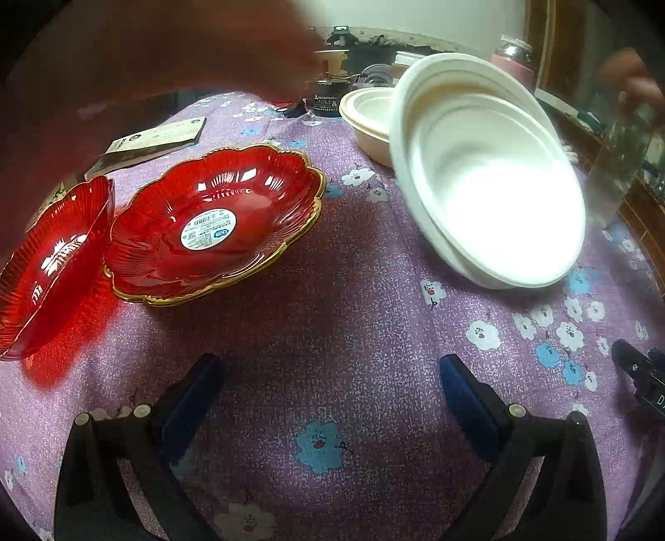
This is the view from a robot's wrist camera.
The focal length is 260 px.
Report the depth value at the spot at 439,416.
a) 4.5 cm
b) 9.8 cm
Answer: b) 9.8 cm
Work out how far the spot at 403,347 is from the camera's viewpoint.
a) 5.8 cm
b) 11.9 cm
c) 2.8 cm
d) 1.3 cm
Answer: b) 11.9 cm
Of the spot at 377,422 and the spot at 307,266, which is a longer way from the camera?
a) the spot at 307,266
b) the spot at 377,422
Answer: a) the spot at 307,266
Which is closer to the camera if you compare the spot at 495,306 and the spot at 396,74?
a) the spot at 396,74
b) the spot at 495,306
Answer: b) the spot at 495,306
Taking depth into account, what's the distance between the spot at 403,347 and the spot at 495,306?
a) 6.8 cm
b) 3.5 cm
Answer: a) 6.8 cm
